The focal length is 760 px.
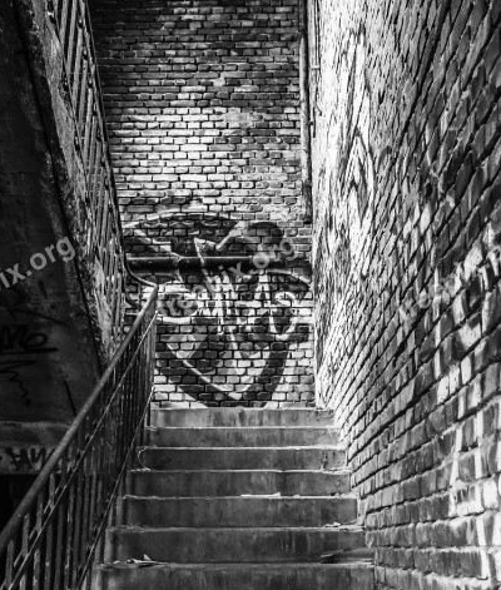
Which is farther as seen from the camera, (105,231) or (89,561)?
(105,231)

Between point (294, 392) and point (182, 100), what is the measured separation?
3.53 m

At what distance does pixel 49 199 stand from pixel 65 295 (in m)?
0.70

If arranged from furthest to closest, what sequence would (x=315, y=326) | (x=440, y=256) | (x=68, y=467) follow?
(x=315, y=326) → (x=68, y=467) → (x=440, y=256)

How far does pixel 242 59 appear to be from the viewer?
8.74 m

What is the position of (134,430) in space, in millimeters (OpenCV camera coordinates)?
(-742, 866, 4843)

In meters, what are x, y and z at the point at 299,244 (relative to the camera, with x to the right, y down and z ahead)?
(0.53, -0.54, 8.19)

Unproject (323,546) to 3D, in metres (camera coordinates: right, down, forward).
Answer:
(0.39, 1.34, 3.99)

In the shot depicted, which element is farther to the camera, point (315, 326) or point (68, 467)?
point (315, 326)

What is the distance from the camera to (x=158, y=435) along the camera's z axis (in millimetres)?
5261

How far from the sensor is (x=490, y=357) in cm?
200

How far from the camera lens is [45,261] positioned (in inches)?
165

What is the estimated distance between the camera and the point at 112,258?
519cm

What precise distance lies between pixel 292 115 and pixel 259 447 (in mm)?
4724

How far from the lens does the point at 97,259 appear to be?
15.1 ft

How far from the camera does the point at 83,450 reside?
3.44 meters

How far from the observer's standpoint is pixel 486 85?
2.04 metres

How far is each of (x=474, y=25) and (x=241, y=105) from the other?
667 centimetres

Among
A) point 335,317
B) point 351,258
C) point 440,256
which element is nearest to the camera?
point 440,256

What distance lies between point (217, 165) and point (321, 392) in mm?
3052

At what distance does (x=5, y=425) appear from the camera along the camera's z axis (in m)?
5.30

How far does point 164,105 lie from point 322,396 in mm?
3989
